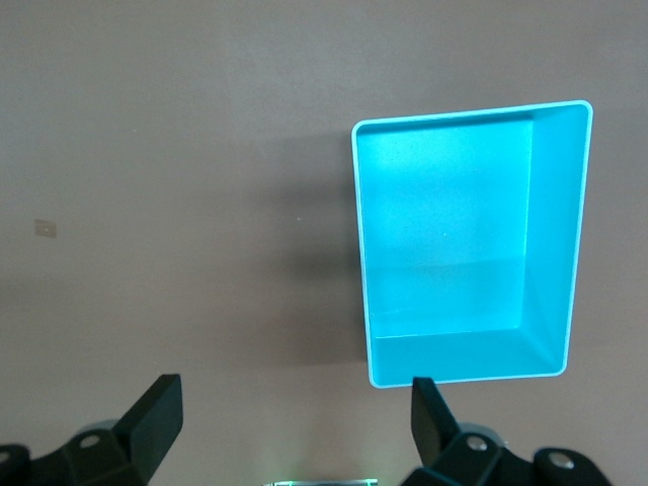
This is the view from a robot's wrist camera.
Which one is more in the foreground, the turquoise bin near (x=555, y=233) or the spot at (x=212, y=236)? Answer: The turquoise bin near (x=555, y=233)
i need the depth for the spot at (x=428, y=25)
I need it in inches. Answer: About 18.0 in
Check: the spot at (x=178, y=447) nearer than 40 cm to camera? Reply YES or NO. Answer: NO
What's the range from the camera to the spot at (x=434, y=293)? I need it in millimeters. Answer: About 554 mm
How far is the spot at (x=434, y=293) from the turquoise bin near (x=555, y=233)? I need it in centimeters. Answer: About 17.1 cm
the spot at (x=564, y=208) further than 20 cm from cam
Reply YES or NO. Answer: YES
